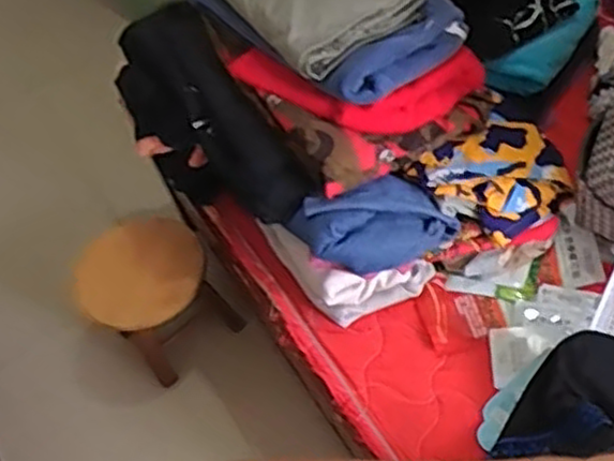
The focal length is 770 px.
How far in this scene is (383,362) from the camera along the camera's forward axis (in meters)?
1.192

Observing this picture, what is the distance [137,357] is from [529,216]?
0.948 metres

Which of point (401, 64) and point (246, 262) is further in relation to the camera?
point (246, 262)

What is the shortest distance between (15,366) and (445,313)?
1.097m

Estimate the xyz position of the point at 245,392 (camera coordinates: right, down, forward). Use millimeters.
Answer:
(-128, 356, 1702)

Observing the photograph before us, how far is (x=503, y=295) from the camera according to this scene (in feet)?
3.958

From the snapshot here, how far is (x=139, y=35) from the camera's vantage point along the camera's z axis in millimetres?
1354

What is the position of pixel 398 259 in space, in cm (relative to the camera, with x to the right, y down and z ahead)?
(14.0, 4.5, 116.0)

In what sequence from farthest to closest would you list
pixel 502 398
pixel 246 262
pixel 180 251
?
pixel 180 251 > pixel 246 262 > pixel 502 398

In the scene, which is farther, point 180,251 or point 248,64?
point 180,251

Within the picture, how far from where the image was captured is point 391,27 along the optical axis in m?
1.137

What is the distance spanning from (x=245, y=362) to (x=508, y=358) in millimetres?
708

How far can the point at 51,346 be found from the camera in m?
1.862

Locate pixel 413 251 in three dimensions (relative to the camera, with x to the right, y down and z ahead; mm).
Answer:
(164, 32, 1166)

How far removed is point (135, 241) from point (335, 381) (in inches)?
20.63

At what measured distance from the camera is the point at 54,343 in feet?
6.129

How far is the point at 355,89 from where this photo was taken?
3.621 ft

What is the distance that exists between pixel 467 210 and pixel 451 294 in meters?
0.149

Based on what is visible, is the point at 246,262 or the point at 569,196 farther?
the point at 246,262

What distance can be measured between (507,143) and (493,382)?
379mm

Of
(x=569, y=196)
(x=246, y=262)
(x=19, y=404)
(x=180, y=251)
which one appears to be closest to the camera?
(x=569, y=196)

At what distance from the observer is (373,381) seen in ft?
3.886

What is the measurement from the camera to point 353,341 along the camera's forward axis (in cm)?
122.6
